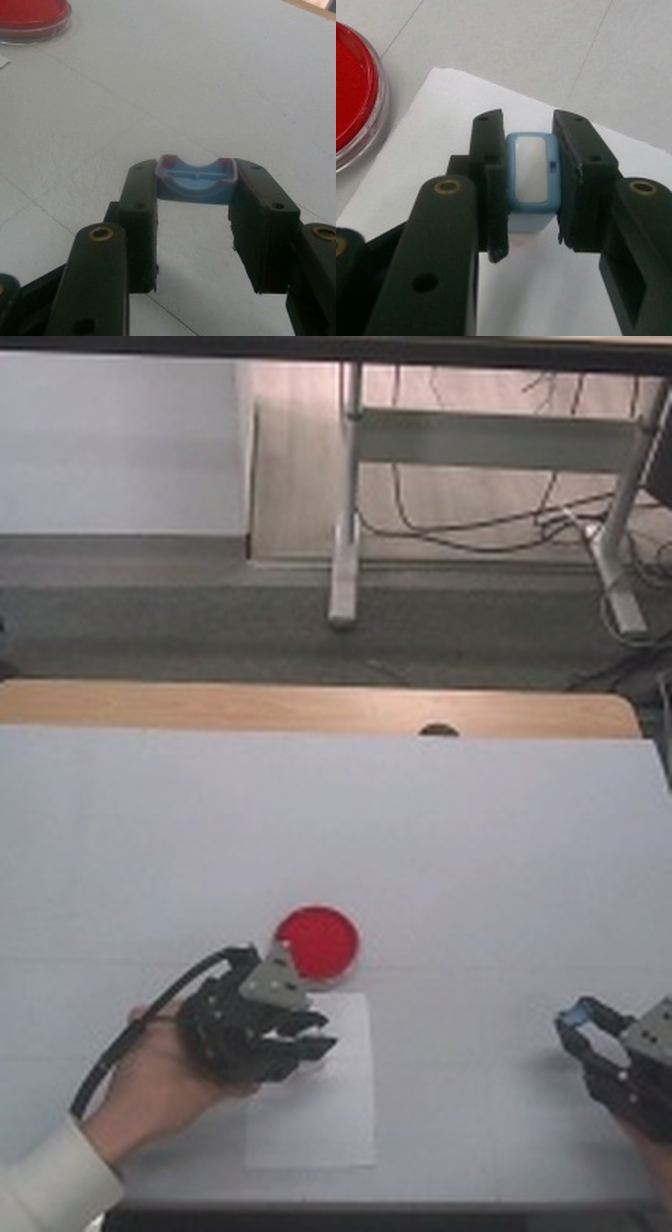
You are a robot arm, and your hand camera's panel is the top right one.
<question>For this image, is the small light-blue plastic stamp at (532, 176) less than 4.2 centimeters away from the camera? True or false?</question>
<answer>False</answer>
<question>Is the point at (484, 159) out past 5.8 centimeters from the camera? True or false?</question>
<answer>True</answer>
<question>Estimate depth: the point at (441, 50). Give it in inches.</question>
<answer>6.5 inches</answer>
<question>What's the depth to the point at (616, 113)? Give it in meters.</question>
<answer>0.158 meters</answer>
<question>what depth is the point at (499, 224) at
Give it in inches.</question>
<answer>3.6 inches</answer>
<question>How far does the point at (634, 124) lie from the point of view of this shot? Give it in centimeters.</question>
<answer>15.7 centimeters</answer>
